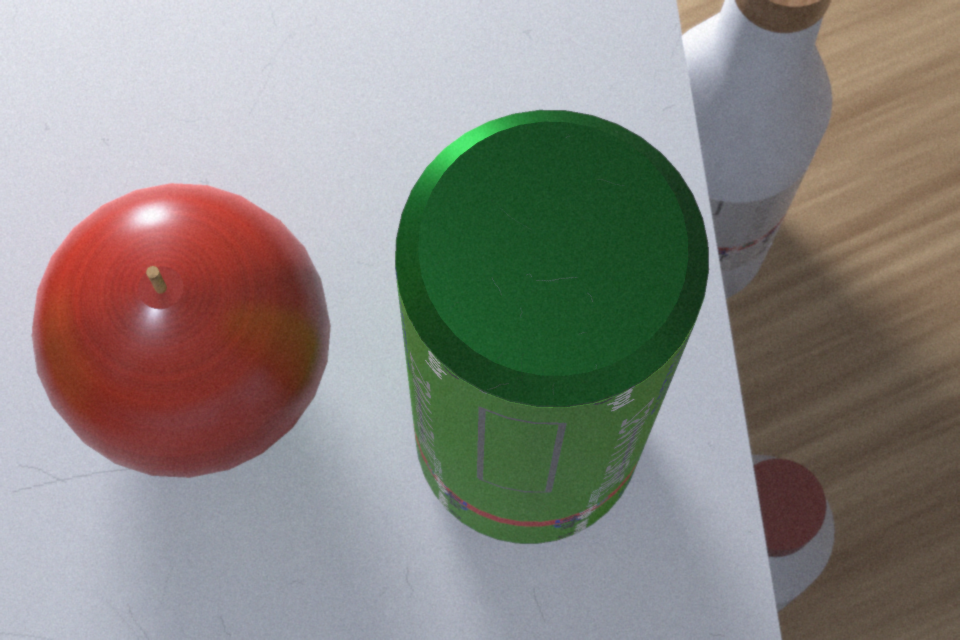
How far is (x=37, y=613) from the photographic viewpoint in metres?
0.41

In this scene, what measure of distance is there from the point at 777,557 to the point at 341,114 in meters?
0.23

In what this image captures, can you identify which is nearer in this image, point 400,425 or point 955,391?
point 400,425

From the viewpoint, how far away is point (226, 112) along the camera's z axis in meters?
0.45

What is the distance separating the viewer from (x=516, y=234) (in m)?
0.30

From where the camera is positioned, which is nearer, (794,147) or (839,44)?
(794,147)

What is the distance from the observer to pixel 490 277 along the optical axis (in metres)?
0.29

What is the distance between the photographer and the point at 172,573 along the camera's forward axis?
0.41 metres

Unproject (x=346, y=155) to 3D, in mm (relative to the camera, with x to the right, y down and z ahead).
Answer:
(-33, -41, 445)

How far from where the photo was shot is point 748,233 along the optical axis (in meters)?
0.65

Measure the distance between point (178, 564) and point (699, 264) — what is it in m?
0.17

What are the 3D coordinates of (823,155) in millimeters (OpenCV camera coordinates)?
(144, -69, 746)

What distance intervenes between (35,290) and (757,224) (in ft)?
0.97

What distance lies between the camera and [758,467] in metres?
0.57

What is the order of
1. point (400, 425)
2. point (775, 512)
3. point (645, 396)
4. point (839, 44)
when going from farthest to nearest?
point (839, 44) → point (775, 512) → point (400, 425) → point (645, 396)

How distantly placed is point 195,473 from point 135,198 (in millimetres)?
62

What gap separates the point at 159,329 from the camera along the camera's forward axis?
1.209ft
